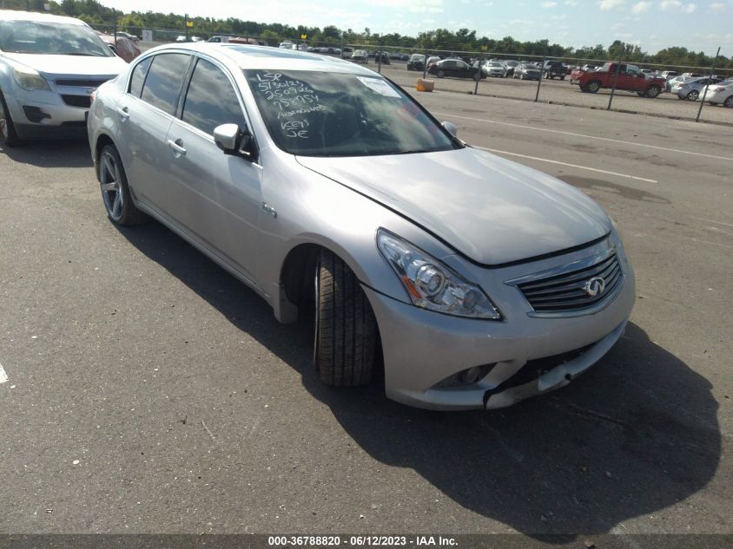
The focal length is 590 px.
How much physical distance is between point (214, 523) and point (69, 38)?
922 centimetres

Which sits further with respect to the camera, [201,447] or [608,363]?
[608,363]

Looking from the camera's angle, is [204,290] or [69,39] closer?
[204,290]

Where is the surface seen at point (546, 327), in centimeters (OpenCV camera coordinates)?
(81, 24, 267)

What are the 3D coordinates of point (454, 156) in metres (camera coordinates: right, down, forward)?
(0.60, -0.80, 3.99)

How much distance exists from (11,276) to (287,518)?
10.5 ft

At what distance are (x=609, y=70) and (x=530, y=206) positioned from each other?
33.3 m

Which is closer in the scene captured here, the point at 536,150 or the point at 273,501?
the point at 273,501

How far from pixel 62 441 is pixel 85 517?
53 centimetres

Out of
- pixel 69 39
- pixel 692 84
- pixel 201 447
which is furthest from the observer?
pixel 692 84

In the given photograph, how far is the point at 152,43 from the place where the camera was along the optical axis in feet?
117

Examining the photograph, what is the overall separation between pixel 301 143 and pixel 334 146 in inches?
8.4

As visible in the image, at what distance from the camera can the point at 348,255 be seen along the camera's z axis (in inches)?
110

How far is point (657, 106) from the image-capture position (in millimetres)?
25225

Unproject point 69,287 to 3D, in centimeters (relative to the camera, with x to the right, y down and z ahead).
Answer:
(-214, 9, 426)

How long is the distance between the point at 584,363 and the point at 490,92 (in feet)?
87.3

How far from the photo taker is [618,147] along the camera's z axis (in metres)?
12.0

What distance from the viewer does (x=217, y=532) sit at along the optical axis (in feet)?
7.52

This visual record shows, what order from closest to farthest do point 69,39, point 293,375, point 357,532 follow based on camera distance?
point 357,532
point 293,375
point 69,39

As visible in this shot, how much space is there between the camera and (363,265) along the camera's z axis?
275 cm

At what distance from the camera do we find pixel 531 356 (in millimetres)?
2654

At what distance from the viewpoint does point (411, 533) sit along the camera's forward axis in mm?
2328

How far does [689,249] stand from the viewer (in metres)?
5.77
